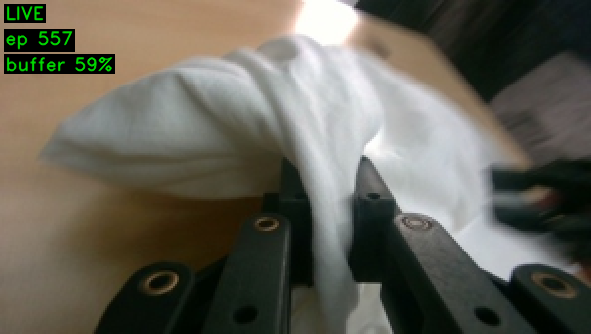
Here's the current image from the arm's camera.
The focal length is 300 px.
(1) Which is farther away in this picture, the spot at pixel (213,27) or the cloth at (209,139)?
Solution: The spot at pixel (213,27).
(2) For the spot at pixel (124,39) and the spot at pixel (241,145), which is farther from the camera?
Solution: The spot at pixel (124,39).
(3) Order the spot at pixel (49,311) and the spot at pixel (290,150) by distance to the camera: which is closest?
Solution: The spot at pixel (290,150).
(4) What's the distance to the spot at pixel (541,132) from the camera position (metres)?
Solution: 1.151 metres.
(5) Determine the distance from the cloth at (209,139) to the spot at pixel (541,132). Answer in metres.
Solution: 1.436 metres.
